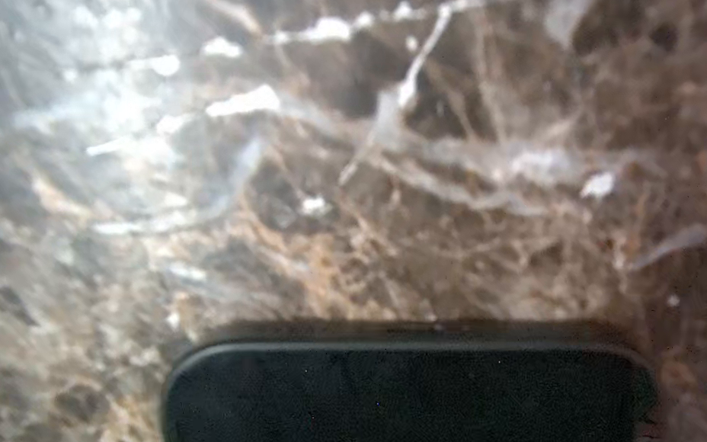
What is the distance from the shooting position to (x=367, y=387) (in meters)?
0.069

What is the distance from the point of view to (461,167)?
2.60 inches

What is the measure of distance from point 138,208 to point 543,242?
0.054 metres

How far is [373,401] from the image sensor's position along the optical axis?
69mm

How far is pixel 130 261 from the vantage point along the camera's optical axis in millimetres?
73

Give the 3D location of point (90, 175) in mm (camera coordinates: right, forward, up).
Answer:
(-33, 71, 4)

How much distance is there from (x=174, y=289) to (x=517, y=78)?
52 millimetres

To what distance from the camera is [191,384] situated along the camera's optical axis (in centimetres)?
7.2

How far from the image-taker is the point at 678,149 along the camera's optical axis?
0.063m

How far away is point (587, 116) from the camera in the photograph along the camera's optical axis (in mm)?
63

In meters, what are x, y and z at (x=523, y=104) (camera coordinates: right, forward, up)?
(0.021, 0.064, 0.013)

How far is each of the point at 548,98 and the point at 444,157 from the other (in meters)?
0.014

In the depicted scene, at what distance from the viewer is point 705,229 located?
6.4 cm

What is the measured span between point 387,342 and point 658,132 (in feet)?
0.138

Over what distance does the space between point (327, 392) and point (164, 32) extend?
4.6 centimetres

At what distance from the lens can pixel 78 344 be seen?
0.253 ft

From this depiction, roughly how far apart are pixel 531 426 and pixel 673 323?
2.4 cm

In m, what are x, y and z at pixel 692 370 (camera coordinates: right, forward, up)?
(0.050, 0.068, -0.020)
